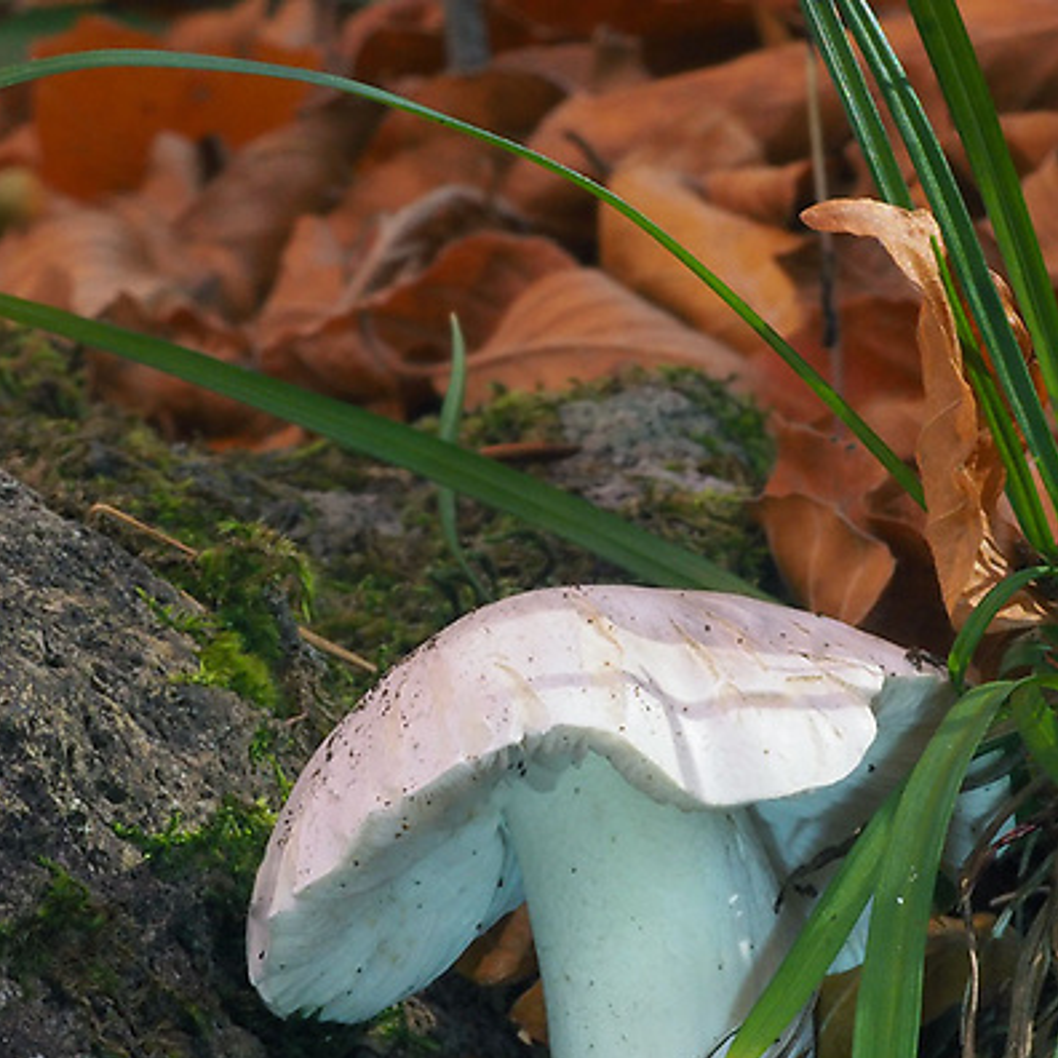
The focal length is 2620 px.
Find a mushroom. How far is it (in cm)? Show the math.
Pixel: (591, 829)
Endpoints: (249, 952), (944, 695)
Size in the image = sqrt((944 - 249)^2 + (952 - 695)^2) = 741 px
True size ≈ 8.6 cm
Distance = focal length * true size / size in the image = 2620 * 8.6 / 741 = 30.4 cm
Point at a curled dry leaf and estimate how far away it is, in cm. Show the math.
Pixel: (947, 407)
Endpoints: (888, 204), (984, 594)
Size in the image = sqrt((984 - 888)^2 + (594 - 204)^2) = 402 px
True size ≈ 4.9 cm
Distance = focal length * true size / size in the image = 2620 * 4.9 / 402 = 31.9 cm
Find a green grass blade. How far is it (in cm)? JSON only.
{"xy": [370, 436], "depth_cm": 34.4}
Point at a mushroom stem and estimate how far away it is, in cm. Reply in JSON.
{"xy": [642, 944], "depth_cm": 30.9}
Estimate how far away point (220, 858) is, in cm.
32.1
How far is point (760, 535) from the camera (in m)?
0.42
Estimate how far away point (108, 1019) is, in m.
0.30
